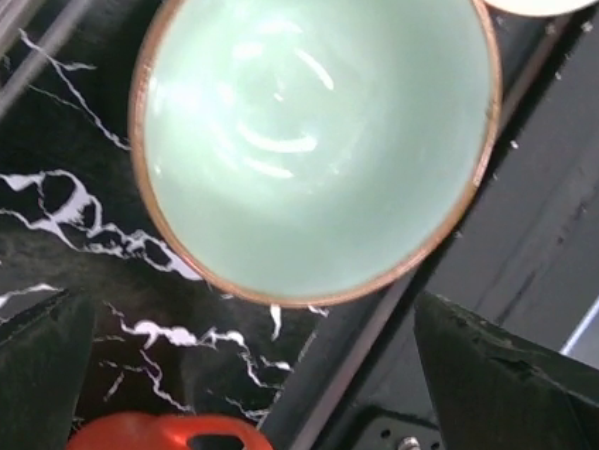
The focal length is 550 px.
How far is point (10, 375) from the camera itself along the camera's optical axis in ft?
0.31

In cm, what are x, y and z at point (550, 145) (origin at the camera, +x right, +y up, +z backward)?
(12.5, 4.0, -28.4)

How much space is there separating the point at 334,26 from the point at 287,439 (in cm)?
21.7

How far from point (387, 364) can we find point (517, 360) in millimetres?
206

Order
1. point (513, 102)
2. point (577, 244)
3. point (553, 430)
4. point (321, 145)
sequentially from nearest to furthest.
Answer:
1. point (553, 430)
2. point (321, 145)
3. point (513, 102)
4. point (577, 244)

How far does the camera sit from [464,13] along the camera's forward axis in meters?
0.17

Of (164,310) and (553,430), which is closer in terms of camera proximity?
(553,430)

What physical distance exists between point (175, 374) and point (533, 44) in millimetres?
227

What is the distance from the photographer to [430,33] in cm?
18.2

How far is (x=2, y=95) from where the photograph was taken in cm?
18.5

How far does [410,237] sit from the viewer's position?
0.654 ft

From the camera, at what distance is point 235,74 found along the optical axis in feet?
0.61

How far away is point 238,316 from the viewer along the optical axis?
254 mm

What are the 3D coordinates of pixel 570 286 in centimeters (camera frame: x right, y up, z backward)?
(15.5, -3.5, -32.5)

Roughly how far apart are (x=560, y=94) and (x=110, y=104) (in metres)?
0.21

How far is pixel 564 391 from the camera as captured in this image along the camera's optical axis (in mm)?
84

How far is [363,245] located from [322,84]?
0.06 metres

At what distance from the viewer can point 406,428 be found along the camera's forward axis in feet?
1.04

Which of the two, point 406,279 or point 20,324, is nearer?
point 20,324

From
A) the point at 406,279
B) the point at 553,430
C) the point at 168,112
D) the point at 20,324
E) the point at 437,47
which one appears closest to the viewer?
the point at 553,430

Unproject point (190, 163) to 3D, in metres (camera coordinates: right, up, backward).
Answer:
(-0.035, 0.020, -0.175)

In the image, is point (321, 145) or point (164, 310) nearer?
point (321, 145)

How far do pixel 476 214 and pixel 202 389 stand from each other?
0.16 meters
